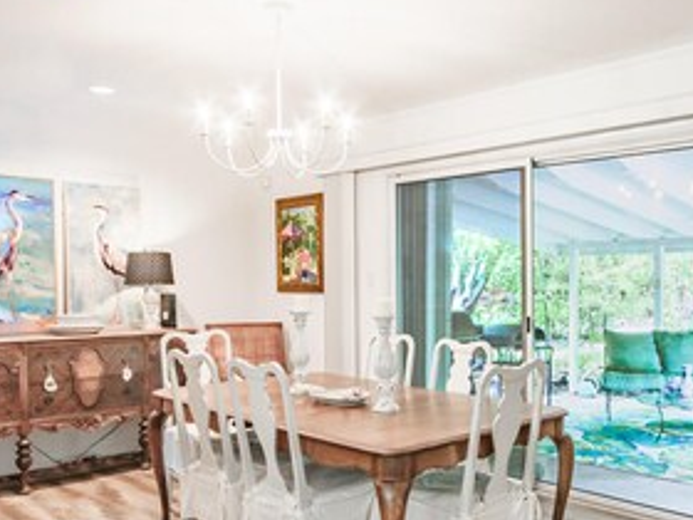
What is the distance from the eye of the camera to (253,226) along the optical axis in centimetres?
635

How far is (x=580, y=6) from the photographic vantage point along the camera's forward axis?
323 centimetres

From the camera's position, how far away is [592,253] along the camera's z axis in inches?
179

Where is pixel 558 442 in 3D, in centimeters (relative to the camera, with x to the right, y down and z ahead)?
(89, 77, 308)

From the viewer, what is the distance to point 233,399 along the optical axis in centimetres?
293

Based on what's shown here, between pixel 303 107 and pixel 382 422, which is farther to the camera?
pixel 303 107

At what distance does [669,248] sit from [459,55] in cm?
162

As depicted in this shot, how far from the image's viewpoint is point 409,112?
536 cm

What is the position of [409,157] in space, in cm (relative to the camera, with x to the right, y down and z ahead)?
(45, -69, 523)

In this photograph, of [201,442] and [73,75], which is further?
[73,75]

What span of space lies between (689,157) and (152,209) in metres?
3.76

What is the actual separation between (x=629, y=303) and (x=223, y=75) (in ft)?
8.98

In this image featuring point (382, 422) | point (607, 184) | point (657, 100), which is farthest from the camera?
point (607, 184)

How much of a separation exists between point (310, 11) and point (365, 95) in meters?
1.52

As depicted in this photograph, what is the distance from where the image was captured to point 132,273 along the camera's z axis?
17.8 ft

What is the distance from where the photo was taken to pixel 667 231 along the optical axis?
13.8 ft

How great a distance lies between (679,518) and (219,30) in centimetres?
332

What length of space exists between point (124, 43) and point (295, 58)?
2.70 feet

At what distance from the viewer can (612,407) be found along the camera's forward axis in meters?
4.76

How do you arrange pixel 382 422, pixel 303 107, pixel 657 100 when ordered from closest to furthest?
pixel 382 422
pixel 657 100
pixel 303 107

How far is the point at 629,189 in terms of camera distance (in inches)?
174

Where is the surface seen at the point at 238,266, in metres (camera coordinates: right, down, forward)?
(-0.80, 0.06, 6.27)
